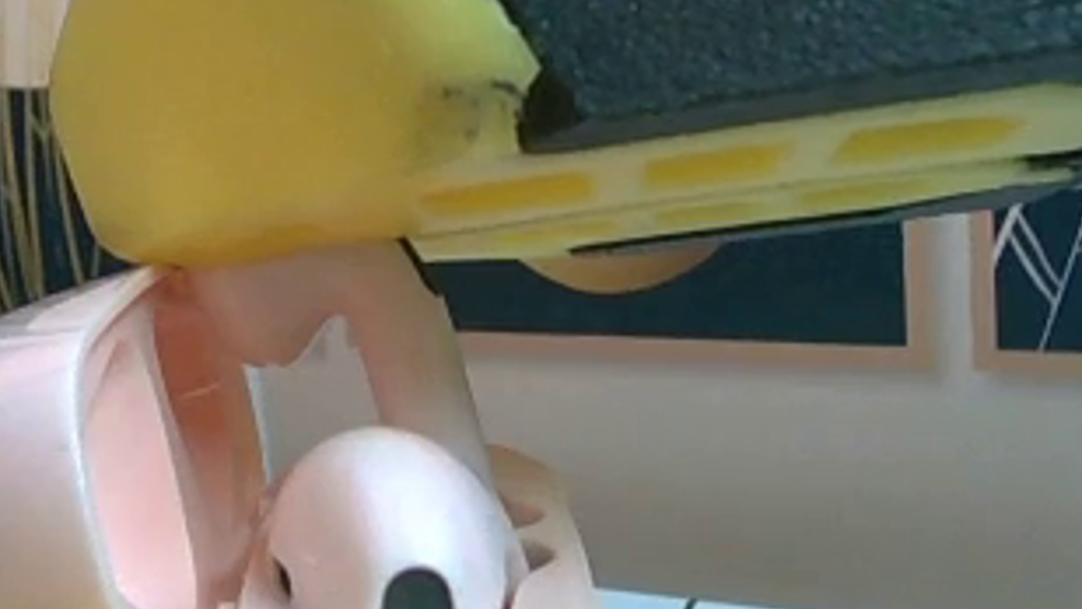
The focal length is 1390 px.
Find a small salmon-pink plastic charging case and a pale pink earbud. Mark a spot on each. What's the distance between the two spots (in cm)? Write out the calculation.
Small salmon-pink plastic charging case: at (82, 512), depth ≈ 7.2 cm
Pale pink earbud: at (393, 554), depth ≈ 7.0 cm
Difference across the image ≈ 1.6 cm
Depth difference = 7.2 - 7.0 = 0.2 cm
Straight-line distance = √(difference across the image² + depth difference²) = √(1.6² + 0.2²) = 1.6 cm
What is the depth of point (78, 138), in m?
0.090
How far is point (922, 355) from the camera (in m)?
0.686
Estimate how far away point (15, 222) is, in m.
0.733
